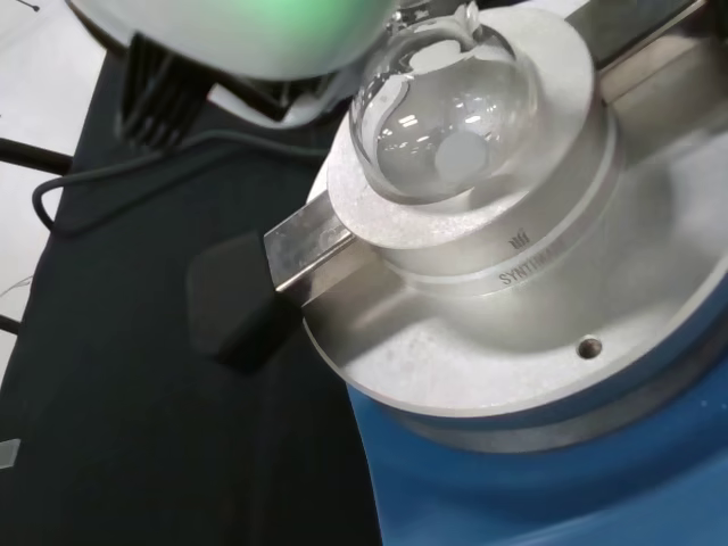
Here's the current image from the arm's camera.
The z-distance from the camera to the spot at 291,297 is 20 cm.
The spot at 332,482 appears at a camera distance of 30 cm.
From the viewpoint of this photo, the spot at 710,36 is 18 cm away.
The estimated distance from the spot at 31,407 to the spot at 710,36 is 42 cm.
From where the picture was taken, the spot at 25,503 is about 40 cm away.
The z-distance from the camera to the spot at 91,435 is 40 cm.
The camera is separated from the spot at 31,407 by 44 cm.
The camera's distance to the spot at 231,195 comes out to 44 cm.
